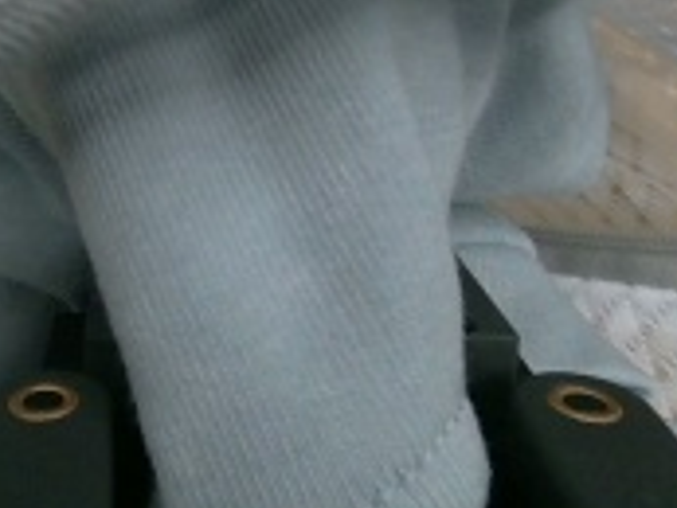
- camera range to the spot at pixel <131, 84>: 6.7 centimeters
- camera range to the pale blue knitted garment at <279, 334>: 6.6 centimeters
- the spot at pixel <174, 52> depth: 6.8 centimeters
- the spot at pixel <228, 115> z distance from camera: 6.8 centimeters
- camera-to-spot at pixel <252, 412> distance: 6.5 centimeters
- straight-line distance the pale blue knitted garment at <279, 334> to the spot at pixel <252, 412>: 0.6 centimeters
